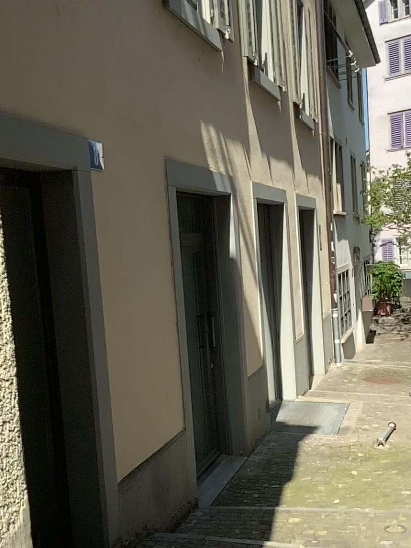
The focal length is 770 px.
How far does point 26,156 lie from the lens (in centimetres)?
370

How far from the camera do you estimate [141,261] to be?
4.95m

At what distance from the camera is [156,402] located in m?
4.99

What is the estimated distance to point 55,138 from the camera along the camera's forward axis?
12.5 feet

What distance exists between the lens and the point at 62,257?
4.05 m

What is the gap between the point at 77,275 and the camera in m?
4.04

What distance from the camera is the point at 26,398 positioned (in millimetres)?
4070

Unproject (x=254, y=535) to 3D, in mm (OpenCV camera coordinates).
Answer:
(299, 1617, 4682)

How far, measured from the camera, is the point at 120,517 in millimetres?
4258

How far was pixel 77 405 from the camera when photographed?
4078mm
